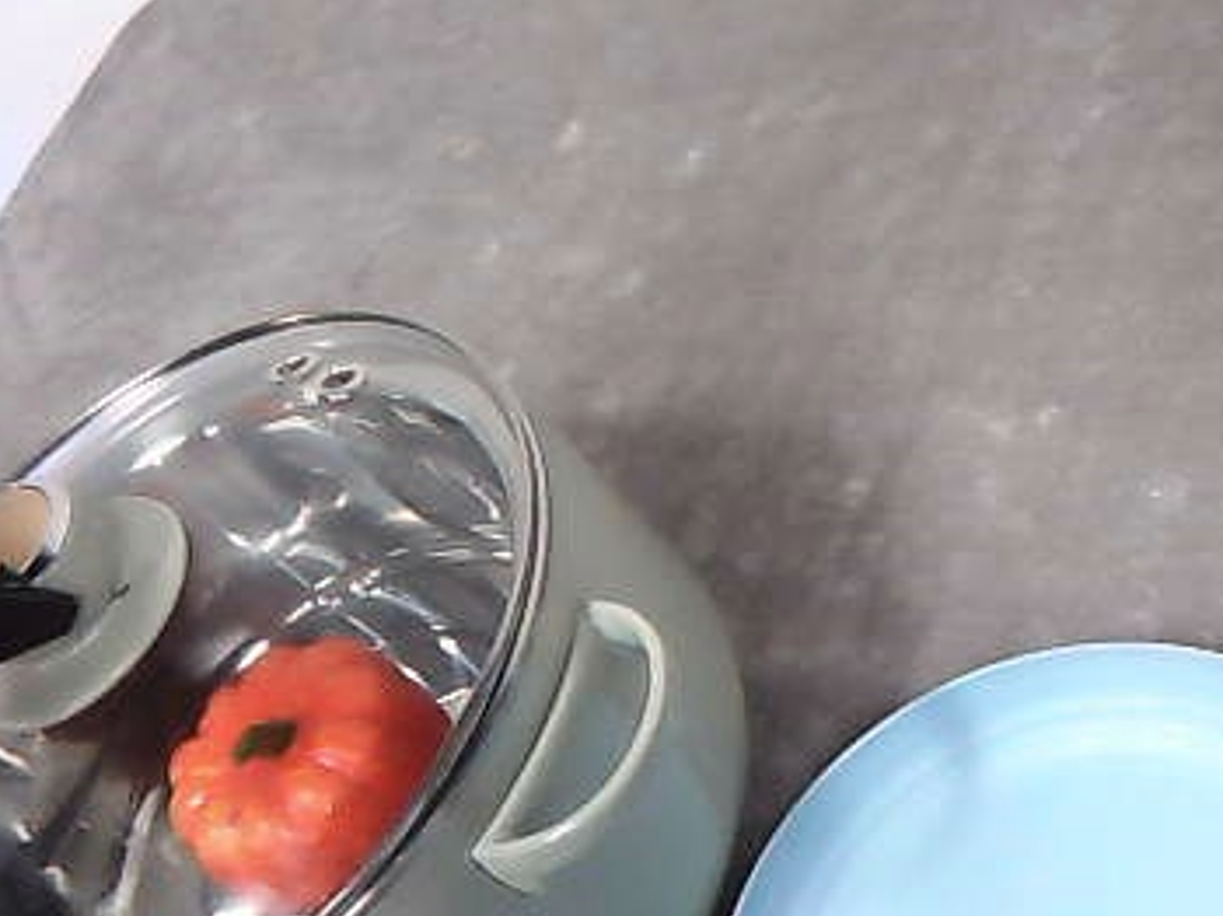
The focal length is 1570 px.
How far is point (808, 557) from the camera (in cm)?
53.1
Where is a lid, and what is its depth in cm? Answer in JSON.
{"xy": [319, 480], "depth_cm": 49.9}
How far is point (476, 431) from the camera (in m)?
0.437
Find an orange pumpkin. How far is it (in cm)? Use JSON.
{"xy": [309, 753], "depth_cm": 43.1}
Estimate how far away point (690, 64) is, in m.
0.707
